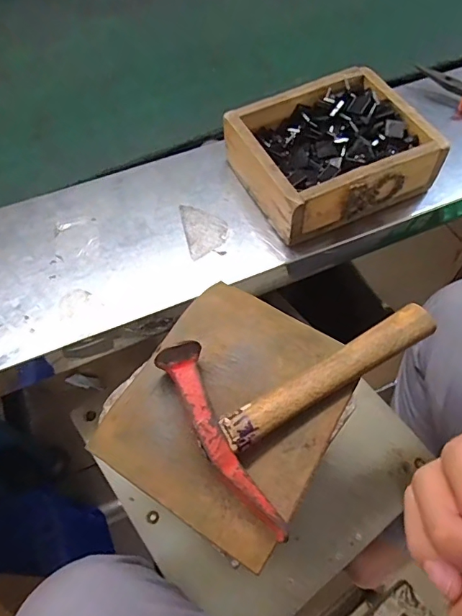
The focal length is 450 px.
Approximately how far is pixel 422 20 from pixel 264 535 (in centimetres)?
90.5

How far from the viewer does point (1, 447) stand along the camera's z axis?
91.1 centimetres

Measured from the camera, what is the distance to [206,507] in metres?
0.31

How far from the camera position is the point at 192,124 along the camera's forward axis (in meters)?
0.60

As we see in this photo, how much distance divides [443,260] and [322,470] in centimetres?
121.3

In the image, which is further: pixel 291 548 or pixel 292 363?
pixel 291 548

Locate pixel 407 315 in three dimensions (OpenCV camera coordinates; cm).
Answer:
(14.1, 0.6, 36.3)

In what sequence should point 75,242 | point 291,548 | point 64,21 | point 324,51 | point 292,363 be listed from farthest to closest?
point 64,21 → point 324,51 → point 75,242 → point 291,548 → point 292,363

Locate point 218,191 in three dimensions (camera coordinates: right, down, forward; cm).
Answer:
(-1.4, -12.9, 50.5)

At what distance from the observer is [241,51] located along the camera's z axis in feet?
2.24

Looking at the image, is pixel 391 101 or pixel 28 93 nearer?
pixel 391 101

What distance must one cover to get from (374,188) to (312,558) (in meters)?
0.36

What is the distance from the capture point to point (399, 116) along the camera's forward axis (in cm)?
47.1

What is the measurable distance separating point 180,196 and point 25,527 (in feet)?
2.21

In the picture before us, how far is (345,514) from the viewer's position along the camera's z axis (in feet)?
1.47

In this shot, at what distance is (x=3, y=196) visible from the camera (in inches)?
22.03

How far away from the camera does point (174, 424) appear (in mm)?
337

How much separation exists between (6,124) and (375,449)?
62.3 centimetres

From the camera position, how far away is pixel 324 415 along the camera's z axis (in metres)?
0.34

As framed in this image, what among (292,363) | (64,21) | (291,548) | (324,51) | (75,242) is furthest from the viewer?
(64,21)

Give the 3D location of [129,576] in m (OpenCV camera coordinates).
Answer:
(-0.083, 0.219, 0.371)

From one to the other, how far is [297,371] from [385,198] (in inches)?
8.88

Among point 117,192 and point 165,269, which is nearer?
point 165,269
